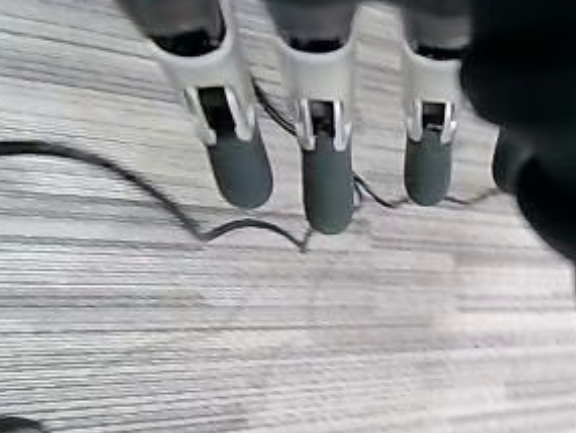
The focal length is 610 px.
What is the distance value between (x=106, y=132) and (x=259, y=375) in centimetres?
26.6

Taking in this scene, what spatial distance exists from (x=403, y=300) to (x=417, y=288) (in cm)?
2.4

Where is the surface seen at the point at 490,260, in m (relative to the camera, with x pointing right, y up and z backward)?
(0.253, -0.050, -0.745)

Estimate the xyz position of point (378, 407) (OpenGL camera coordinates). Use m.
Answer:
(0.096, -0.208, -0.647)

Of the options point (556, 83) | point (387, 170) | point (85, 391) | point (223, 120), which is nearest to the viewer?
point (556, 83)

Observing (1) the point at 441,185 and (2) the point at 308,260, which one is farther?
(2) the point at 308,260

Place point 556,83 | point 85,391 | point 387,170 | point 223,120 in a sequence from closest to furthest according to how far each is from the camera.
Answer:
point 556,83
point 223,120
point 85,391
point 387,170

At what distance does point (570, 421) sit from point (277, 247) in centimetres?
44.8

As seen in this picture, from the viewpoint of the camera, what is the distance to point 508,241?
0.76 metres

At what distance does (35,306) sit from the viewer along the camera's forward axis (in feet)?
1.92

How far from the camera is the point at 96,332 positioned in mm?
591

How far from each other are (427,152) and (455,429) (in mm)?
582

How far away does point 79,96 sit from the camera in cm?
64.0

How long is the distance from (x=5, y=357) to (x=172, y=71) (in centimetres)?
49.9

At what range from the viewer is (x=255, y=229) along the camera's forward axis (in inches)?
26.07

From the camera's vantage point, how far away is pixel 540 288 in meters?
0.76

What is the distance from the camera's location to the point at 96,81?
2.125 feet

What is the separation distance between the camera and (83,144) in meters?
0.63

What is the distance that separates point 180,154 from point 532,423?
0.51 metres

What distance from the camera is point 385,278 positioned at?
0.69 m

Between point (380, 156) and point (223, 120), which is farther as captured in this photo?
point (380, 156)

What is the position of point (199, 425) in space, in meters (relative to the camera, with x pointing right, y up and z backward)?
(-0.087, -0.200, -0.593)

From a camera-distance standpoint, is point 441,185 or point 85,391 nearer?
point 441,185
